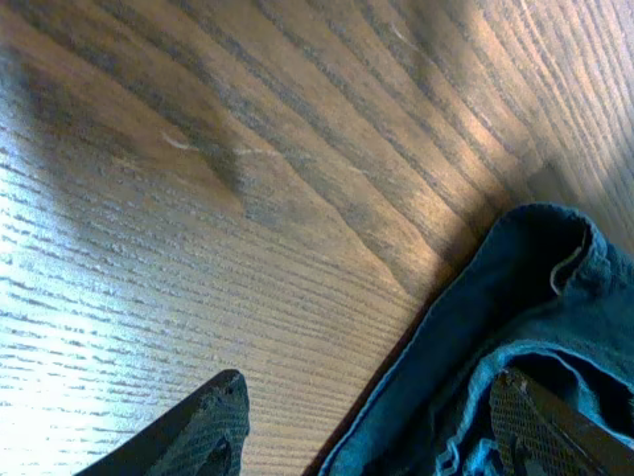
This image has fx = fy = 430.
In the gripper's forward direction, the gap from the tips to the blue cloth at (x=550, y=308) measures 8.3 cm.
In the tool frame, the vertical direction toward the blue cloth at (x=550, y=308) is down.
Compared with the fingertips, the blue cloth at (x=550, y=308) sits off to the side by 7.8 cm right.
